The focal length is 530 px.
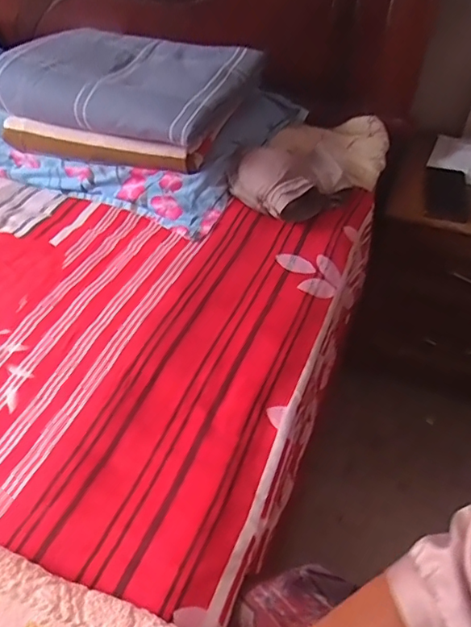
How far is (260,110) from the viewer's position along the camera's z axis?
1.00 meters

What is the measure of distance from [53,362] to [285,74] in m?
0.89

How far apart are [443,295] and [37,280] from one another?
764 millimetres

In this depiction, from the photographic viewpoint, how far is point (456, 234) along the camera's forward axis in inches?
37.51

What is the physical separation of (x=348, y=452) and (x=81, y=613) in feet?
2.42

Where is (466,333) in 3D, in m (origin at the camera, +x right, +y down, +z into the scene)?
(0.486, 0.042, 1.105)

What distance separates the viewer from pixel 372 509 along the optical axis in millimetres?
1034

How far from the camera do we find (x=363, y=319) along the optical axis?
3.760ft

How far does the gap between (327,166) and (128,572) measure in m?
0.71

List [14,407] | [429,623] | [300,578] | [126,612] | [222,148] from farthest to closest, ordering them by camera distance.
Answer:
1. [222,148]
2. [14,407]
3. [300,578]
4. [126,612]
5. [429,623]

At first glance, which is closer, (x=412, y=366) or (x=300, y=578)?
(x=300, y=578)

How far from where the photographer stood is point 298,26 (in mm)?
1080

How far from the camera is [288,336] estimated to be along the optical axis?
0.67 metres

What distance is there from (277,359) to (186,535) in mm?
236

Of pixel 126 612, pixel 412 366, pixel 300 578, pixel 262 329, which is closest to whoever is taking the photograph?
pixel 126 612

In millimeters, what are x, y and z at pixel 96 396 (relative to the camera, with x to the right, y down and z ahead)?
(-151, 90, 575)

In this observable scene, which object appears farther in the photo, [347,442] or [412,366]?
[412,366]

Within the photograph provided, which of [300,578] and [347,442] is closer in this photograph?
[300,578]

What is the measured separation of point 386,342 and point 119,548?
2.718 feet

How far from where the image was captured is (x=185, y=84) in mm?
861

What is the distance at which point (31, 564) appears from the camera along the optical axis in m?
0.44

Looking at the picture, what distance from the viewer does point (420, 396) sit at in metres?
1.22

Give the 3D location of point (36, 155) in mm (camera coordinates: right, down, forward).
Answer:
(-344, -272, 937)
